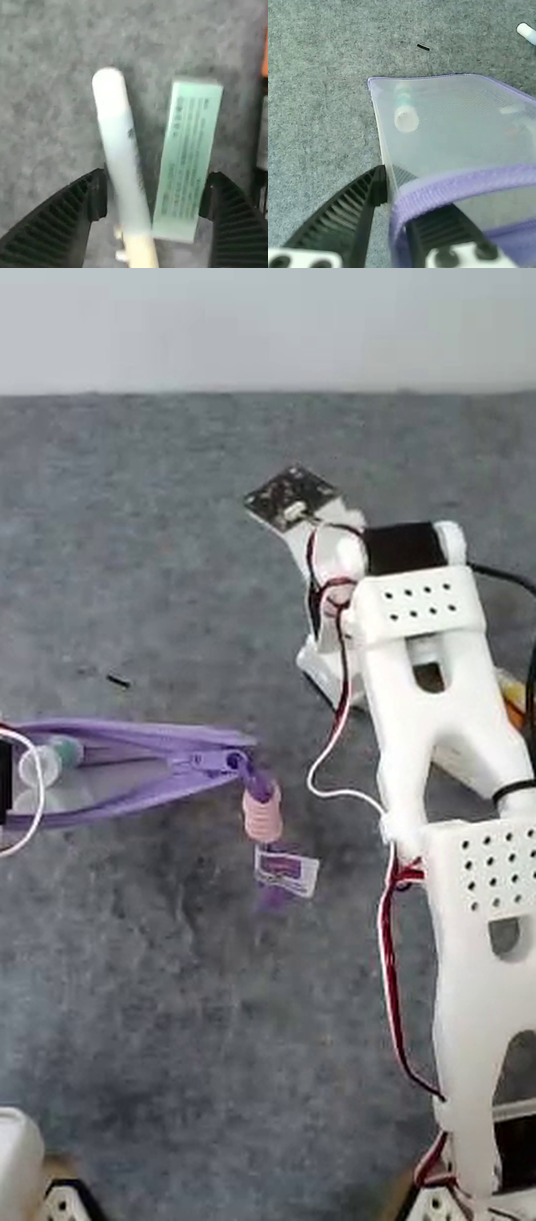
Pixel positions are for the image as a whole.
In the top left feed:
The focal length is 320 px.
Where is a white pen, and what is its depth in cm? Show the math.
Pixel: (119, 142)
Edges: (113, 186), (141, 181)
Size in the image = sqrt((141 - 113)^2 + (186 - 181)^2) = 28 px
True size ≈ 1.0 cm
Distance from the camera = focal length * true size / size in the image = 320 * 1.0 / 28 = 11.4 cm
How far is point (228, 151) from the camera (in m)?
0.126
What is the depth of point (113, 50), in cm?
11.2
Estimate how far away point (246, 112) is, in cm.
12.2
